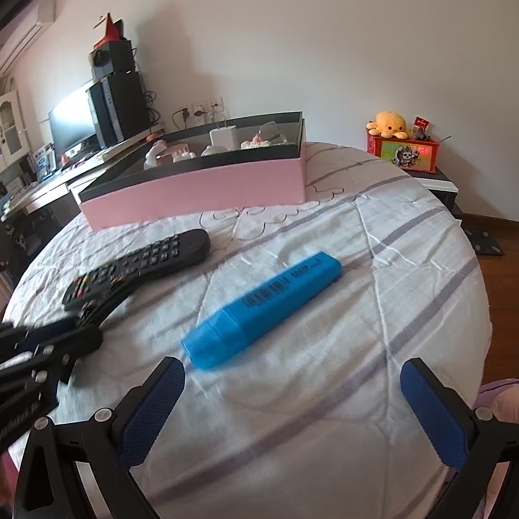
I'd like to know the width of the blue marker. -> Around 2.3 cm, I'd say.
Which is closest to the camera between the box at (417, 156) and the blue marker? -> the blue marker
Estimate the camera's range to the yellow plush toy. -> Somewhere near 92.1 cm.
